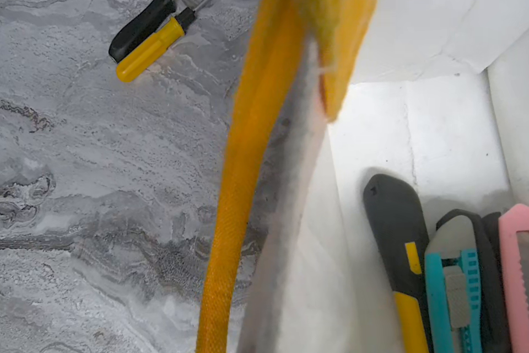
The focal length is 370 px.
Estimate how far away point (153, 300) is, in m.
0.31
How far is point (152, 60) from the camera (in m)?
0.36
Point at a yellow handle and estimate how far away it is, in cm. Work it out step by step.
Pixel: (146, 53)
Edges: (119, 78), (179, 24)
Span in pixels = √((179 - 119)² + (78 - 24)²) = 81 px
Actual span ≈ 7.4 cm
Depth = focal length · actual span / span in pixels = 370 · 7.4 / 81 = 33.8 cm
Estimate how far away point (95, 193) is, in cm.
34.6
